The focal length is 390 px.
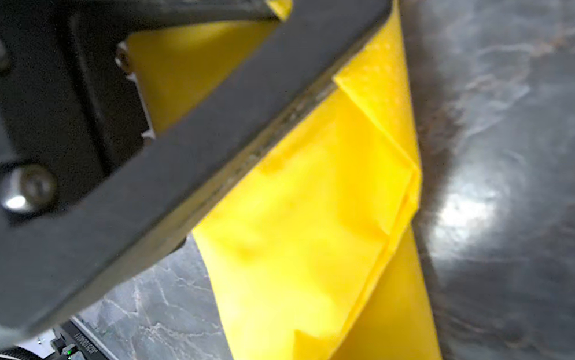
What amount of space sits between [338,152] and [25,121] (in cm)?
5.6

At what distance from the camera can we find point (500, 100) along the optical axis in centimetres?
6.3

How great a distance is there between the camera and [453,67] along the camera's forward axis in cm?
6.6

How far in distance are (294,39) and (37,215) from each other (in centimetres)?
4.8

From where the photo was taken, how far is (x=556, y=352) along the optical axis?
0.224 feet

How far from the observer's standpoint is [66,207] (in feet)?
0.222

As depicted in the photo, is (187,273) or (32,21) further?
(187,273)

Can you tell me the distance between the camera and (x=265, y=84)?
0.062 meters

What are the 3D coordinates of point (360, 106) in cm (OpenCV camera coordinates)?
(1.3, -1.2, 6.9)

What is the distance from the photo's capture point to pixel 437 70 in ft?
0.224

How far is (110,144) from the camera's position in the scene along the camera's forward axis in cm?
8.3

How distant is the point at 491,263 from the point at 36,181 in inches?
3.14

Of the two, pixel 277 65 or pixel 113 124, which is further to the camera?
pixel 113 124

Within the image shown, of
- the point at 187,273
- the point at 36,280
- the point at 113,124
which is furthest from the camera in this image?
the point at 187,273

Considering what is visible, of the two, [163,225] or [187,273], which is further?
[187,273]

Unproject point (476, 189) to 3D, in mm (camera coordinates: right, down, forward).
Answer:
(35, 2, 69)

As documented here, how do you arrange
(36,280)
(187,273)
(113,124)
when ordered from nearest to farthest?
(36,280) < (113,124) < (187,273)

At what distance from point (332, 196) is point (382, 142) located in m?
0.016

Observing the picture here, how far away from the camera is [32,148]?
0.213 feet

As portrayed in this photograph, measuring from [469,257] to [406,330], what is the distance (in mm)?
21

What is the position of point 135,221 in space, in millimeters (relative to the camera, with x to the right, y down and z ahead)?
(-23, 6, 62)

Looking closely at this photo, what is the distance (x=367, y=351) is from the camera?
0.086 meters
